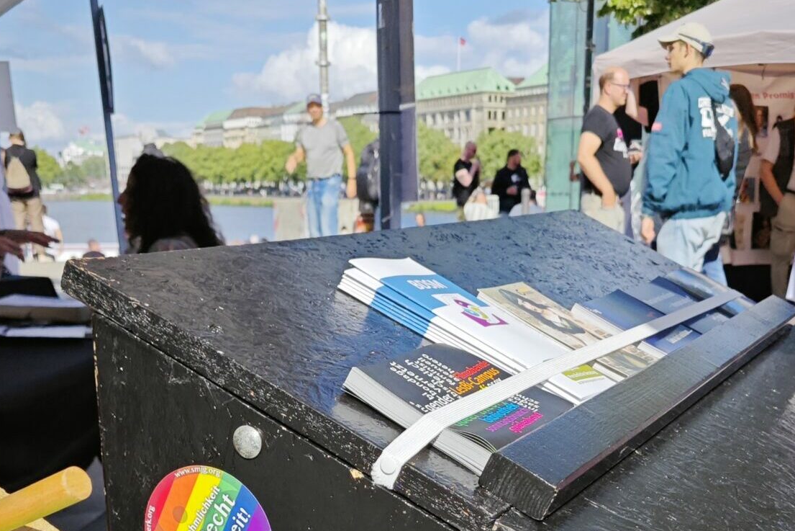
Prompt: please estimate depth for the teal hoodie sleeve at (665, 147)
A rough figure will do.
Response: 451 centimetres

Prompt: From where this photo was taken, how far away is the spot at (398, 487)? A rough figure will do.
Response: 108 centimetres

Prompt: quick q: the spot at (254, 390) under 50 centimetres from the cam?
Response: No

